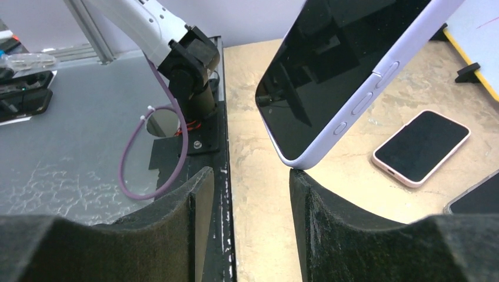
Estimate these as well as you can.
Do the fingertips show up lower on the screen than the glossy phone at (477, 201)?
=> No.
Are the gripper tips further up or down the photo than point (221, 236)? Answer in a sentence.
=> In the photo, the gripper tips appear further up.
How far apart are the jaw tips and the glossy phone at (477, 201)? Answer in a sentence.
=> Distance from the claw tips to the glossy phone at (477, 201) is estimated at 0.327 m.
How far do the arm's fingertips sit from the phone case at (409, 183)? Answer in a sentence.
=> The phone case at (409, 183) lies roughly 0.286 m from the fingertips.
